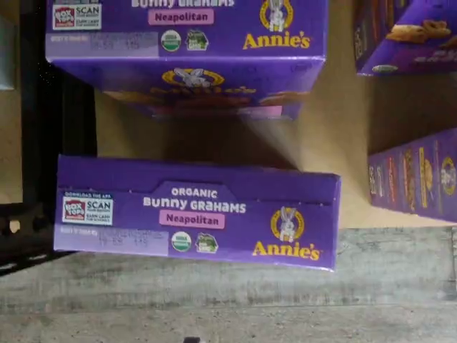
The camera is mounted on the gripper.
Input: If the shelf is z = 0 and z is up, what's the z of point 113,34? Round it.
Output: around 20 cm
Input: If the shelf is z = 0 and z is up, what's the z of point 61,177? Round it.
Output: around 20 cm
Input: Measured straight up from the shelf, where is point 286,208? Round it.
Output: around 20 cm
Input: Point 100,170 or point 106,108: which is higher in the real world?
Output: point 100,170
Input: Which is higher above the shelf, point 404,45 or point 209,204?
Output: point 209,204
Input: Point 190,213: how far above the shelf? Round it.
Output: around 20 cm
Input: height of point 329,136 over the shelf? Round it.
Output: around 0 cm
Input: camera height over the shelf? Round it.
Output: around 41 cm
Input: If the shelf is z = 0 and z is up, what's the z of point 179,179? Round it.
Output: around 20 cm
